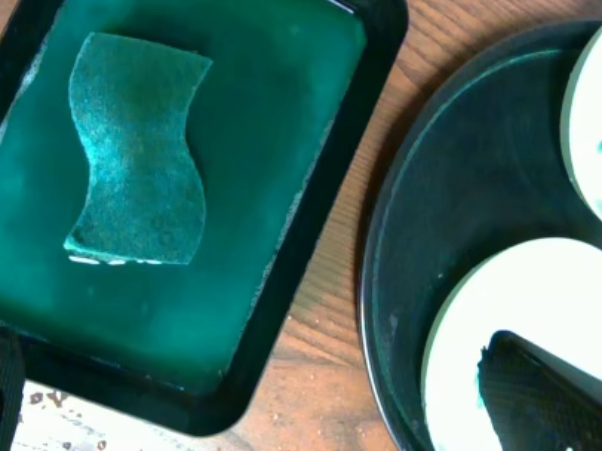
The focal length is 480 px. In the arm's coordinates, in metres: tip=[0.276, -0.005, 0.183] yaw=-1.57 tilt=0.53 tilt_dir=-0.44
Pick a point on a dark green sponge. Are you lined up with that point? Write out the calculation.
Dark green sponge: pixel (135, 77)
Going straight down, the gripper lands at: (170, 251)
Offset right in the picture ≈ -0.021 m
Offset up in the picture ≈ 0.093 m
Picture right, in the arm's axes = (cos(yaw), sin(yaw)) = (cos(-1.57), sin(-1.57)) = (0.001, -1.000)
Picture up, in the arm's axes = (-sin(yaw), cos(yaw)) = (1.000, 0.001)
Move = offset right × picture right + offset up × picture up = -0.021 × (0.001, -1.000) + 0.093 × (1.000, 0.001) = (0.093, 0.021) m
Goal = tip + move = (0.276, -0.005) + (0.093, 0.021) = (0.369, 0.016) m
Distance to move = √(0.093² + 0.021²) = 0.095 m
Lined up (within 0.02 m)? 0.095 ≥ 0.02, so no
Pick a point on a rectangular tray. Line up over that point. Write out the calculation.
Rectangular tray: pixel (197, 414)
Going straight down, the gripper lands at: (170, 251)
Offset right in the picture ≈ 0.018 m
Offset up in the picture ≈ -0.096 m
Picture right, in the arm's axes = (cos(yaw), sin(yaw)) = (cos(-1.57), sin(-1.57)) = (0.001, -1.000)
Picture up, in the arm's axes = (-sin(yaw), cos(yaw)) = (1.000, 0.001)
Move = offset right × picture right + offset up × picture up = 0.018 × (0.001, -1.000) + (-0.096) × (1.000, 0.001) = (-0.096, -0.018) m
Goal = tip + move = (0.276, -0.005) + (-0.096, -0.018) = (0.180, -0.023) m
Distance to move = √((-0.096)² + (-0.018)²) = 0.098 m
Already lined up (within 0.02 m)? 0.098 ≥ 0.02, so no
